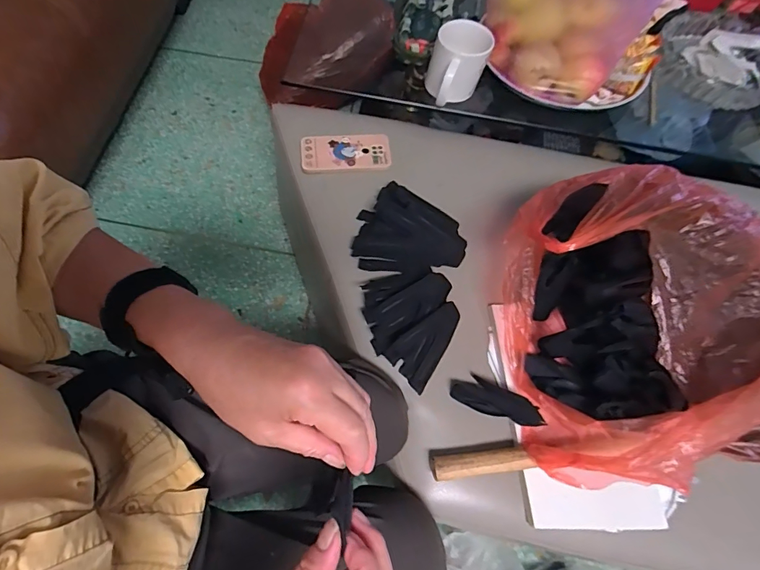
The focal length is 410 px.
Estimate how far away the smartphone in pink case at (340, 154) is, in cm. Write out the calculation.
Endpoints: (300, 155), (390, 150)
True size ≈ 15.4 cm
Size in the image = √((390 − 300)² + (155 − 150)²) = 90 px
Distance = focal length × true size ÷ size in the image = 410 × 15.4 ÷ 90 = 70.2 cm
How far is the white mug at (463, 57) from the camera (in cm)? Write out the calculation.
Endpoints: (471, 20), (439, 106)
True size ≈ 15.2 cm
Size in the image = √((471 − 439)² + (106 − 20)²) = 92 px
Distance = focal length × true size ÷ size in the image = 410 × 15.2 ÷ 92 = 67.7 cm
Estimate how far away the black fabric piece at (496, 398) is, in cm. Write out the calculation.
Endpoints: (449, 385), (543, 420)
True size ≈ 13.0 cm
Size in the image = √((543 − 449)² + (420 − 385)²) = 100 px
Distance = focal length × true size ÷ size in the image = 410 × 13.0 ÷ 100 = 53.3 cm
